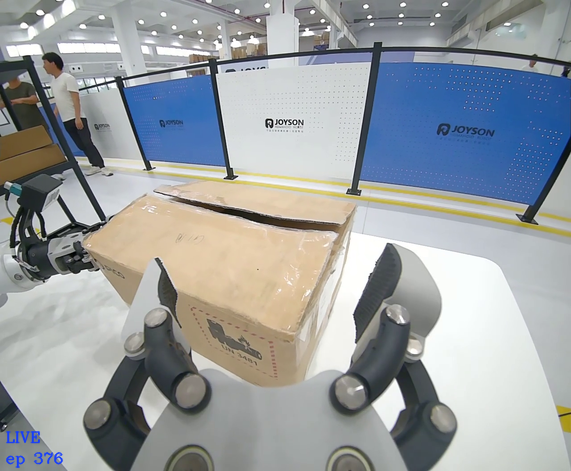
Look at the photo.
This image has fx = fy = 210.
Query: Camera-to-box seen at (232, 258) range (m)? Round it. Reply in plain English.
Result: The camera sees the box seen at (232, 258) at a depth of 0.2 m.
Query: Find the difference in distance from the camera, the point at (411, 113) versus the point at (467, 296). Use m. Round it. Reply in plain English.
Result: The depth of the point at (411, 113) minus the depth of the point at (467, 296) comes out to 1.4 m.
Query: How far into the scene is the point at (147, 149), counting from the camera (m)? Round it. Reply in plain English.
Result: The point at (147, 149) sits 2.9 m from the camera.
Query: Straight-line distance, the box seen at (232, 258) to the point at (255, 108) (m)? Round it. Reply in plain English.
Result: A straight line from the box seen at (232, 258) to the point at (255, 108) would be 2.3 m long.
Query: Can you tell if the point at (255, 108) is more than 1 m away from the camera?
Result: yes
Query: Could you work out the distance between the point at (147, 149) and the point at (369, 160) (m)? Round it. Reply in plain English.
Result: The vector from the point at (147, 149) to the point at (369, 160) has a length of 2.9 m.
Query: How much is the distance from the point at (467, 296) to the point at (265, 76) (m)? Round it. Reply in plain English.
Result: Straight-line distance, the point at (467, 296) to the point at (265, 76): 2.3 m.
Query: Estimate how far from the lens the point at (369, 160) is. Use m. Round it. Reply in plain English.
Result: The point at (369, 160) sits 2.0 m from the camera.
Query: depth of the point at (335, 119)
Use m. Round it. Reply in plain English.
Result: The estimated depth of the point at (335, 119) from the camera is 2.0 m.
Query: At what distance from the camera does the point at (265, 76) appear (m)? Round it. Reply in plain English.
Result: The depth of the point at (265, 76) is 2.0 m.
